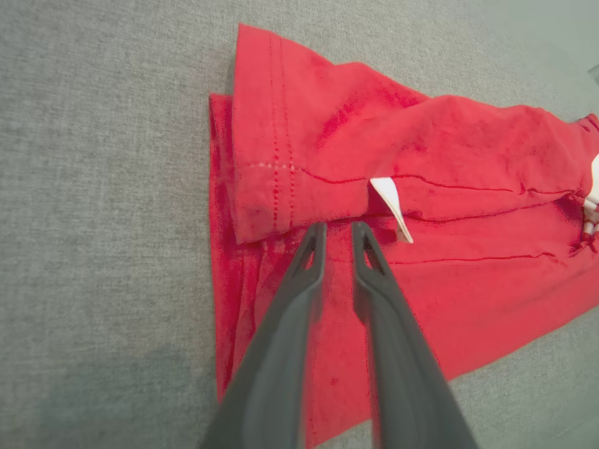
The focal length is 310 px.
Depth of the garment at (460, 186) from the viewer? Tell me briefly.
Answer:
The garment at (460, 186) sits about 170mm away.
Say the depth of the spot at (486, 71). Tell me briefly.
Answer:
I'd estimate 244mm.
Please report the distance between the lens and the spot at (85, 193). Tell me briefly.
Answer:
Its depth is about 113mm.
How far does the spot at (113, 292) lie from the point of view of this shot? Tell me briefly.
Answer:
Looks like 109mm.
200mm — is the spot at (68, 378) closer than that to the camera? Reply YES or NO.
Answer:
YES
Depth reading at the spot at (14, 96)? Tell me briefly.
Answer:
Its depth is about 111mm.
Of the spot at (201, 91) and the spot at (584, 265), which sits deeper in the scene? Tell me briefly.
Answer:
Probably the spot at (584, 265).
